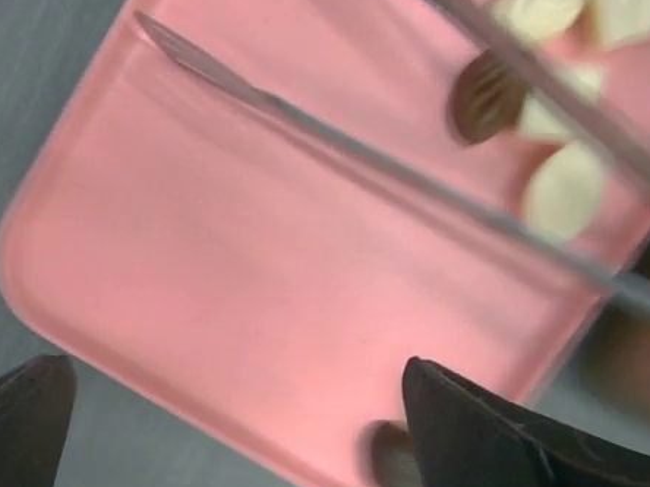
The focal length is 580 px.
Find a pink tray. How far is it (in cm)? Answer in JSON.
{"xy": [256, 281], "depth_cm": 24.3}
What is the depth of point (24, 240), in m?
0.237
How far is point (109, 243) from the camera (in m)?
0.239
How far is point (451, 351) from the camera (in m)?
0.249
